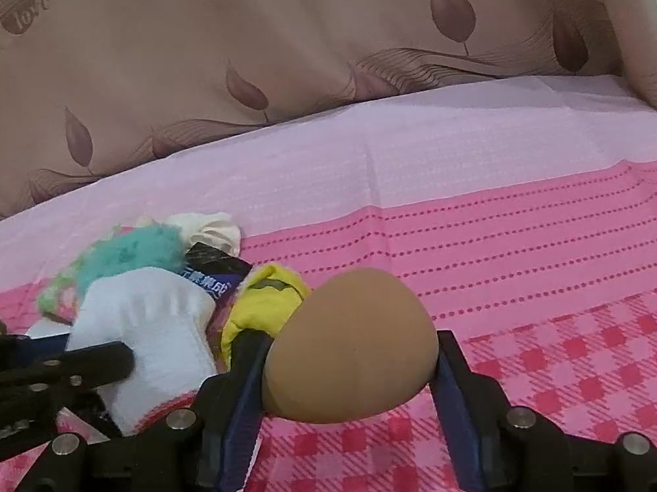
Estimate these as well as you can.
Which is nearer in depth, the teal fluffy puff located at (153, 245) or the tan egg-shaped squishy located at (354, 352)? The tan egg-shaped squishy.
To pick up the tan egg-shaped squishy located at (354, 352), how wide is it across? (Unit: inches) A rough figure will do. 2in.
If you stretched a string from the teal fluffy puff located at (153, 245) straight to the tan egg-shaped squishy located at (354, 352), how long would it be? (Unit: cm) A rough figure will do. 21cm.
